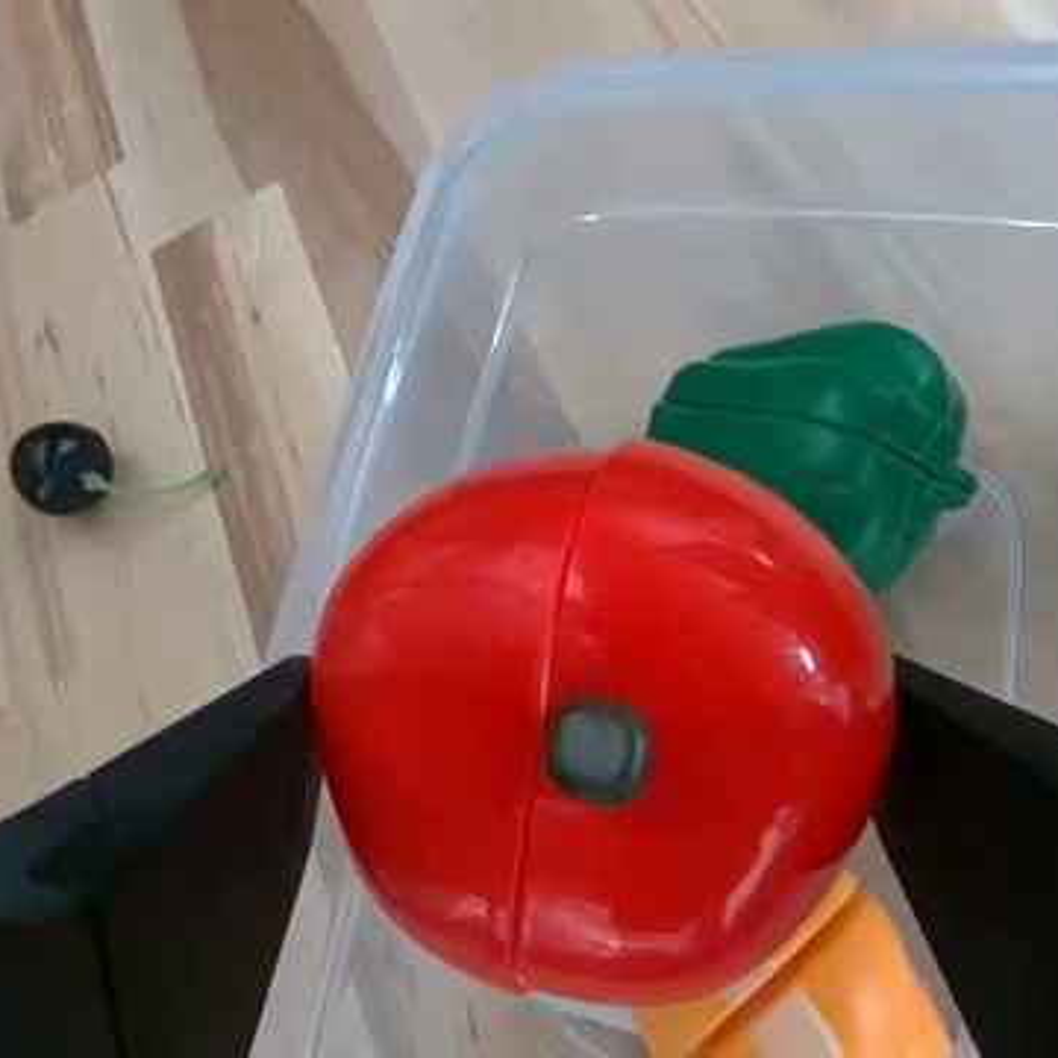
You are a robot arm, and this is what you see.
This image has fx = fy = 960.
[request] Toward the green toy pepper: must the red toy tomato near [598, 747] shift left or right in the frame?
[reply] right
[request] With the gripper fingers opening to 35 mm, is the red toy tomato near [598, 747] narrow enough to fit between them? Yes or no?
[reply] no
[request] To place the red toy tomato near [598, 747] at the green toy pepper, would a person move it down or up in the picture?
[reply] up
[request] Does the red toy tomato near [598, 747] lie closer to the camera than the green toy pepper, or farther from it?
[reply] closer
